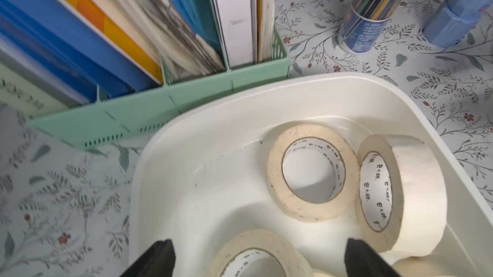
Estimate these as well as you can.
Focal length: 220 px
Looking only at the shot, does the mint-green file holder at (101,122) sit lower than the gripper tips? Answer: no
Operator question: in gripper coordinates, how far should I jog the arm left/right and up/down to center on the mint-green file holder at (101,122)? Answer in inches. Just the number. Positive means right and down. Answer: -8.0, 1.5
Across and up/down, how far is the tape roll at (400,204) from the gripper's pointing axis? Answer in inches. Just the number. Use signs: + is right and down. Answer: 5.0, 2.2
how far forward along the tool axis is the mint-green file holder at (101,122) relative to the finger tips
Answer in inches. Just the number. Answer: 7.8
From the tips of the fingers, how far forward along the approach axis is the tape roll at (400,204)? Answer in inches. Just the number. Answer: 3.2
